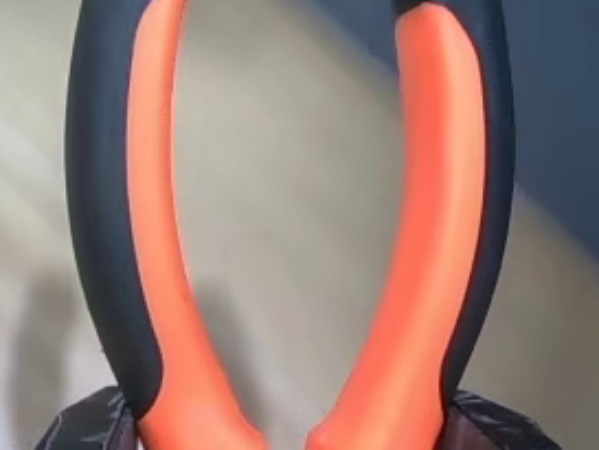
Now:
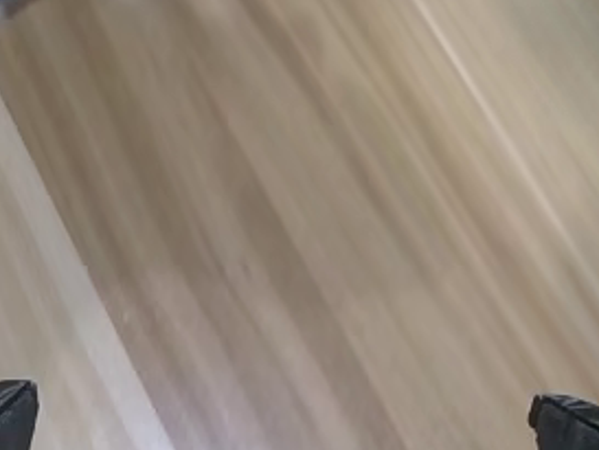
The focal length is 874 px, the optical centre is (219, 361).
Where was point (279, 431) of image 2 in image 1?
out of view
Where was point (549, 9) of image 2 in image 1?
out of view
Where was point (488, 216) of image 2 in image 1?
out of view
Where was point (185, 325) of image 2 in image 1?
out of view
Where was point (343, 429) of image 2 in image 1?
out of view
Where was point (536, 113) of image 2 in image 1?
out of view
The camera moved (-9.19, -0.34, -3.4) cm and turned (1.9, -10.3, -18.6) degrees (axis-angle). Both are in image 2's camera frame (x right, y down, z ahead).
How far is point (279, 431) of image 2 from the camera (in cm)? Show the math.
In image 1: out of view, so can't triangulate
Depth ~ 22.6 cm
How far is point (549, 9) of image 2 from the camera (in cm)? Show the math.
In image 1: out of view, so can't triangulate
Depth ~ 29.2 cm
